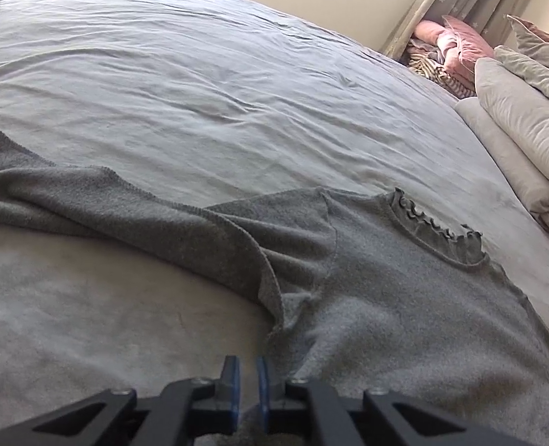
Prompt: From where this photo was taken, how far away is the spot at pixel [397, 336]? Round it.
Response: About 24 centimetres

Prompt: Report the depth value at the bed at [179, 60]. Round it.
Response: About 47 centimetres

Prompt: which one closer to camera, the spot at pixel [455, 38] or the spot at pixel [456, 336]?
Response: The spot at pixel [456, 336]

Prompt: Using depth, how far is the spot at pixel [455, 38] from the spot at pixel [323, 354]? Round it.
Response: About 196 centimetres

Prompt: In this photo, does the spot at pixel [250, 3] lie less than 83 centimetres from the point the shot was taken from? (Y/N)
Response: N

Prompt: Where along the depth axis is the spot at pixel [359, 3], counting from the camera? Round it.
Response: About 199 centimetres

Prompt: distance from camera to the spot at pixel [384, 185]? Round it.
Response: About 41 centimetres

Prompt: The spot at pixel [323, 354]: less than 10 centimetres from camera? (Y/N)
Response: N

